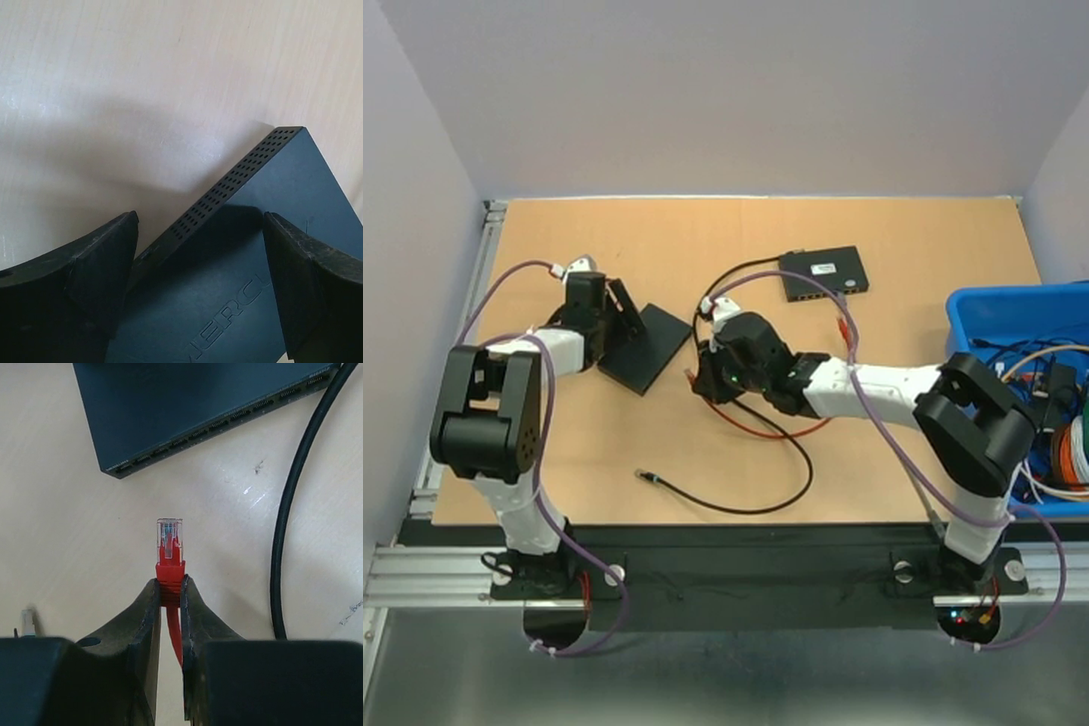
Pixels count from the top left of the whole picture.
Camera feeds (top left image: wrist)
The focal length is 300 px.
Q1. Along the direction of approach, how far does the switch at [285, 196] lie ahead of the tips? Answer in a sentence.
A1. Depth-wise, along the approach, the switch at [285, 196] lies in front of the fingers by 1.0 cm.

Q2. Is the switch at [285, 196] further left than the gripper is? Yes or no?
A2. no

